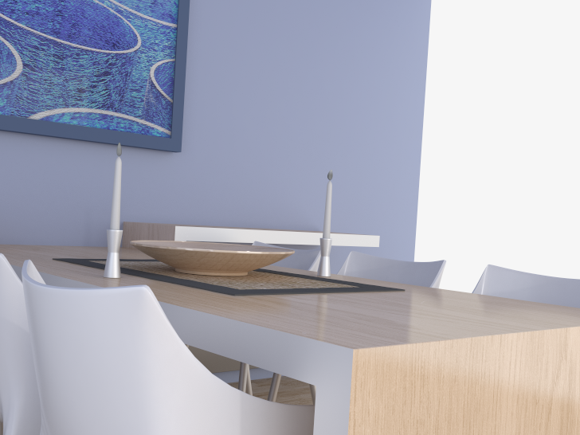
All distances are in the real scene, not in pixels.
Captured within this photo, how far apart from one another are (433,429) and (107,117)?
2.44 m

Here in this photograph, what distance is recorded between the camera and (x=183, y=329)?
1.31 metres

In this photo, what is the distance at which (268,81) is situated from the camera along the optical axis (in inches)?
153

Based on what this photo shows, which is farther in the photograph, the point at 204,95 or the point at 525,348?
the point at 204,95

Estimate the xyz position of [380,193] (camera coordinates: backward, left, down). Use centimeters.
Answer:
(-452, -57, -15)

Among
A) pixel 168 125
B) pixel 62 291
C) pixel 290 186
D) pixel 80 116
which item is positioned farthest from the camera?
pixel 290 186

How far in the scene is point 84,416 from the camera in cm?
104

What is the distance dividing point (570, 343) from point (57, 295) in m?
0.97

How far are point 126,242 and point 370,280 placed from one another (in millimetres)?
1456

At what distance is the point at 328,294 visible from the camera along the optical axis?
5.66ft

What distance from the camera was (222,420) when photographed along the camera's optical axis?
1036 millimetres

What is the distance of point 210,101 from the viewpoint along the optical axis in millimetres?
3630

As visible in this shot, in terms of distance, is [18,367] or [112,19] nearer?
[18,367]

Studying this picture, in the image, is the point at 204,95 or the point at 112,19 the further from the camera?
the point at 204,95

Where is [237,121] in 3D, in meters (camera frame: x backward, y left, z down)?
(-3.75, 0.28, -0.51)

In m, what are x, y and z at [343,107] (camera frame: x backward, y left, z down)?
(-4.27, -0.32, -0.66)

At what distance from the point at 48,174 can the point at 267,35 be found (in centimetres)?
146

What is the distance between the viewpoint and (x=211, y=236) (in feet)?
10.2

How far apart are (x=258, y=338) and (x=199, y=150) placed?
2.55 meters

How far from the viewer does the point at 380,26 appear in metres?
4.46

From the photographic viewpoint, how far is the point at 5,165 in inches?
116

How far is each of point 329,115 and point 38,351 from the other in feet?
10.7

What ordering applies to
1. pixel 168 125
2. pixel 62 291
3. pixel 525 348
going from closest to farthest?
pixel 62 291
pixel 525 348
pixel 168 125
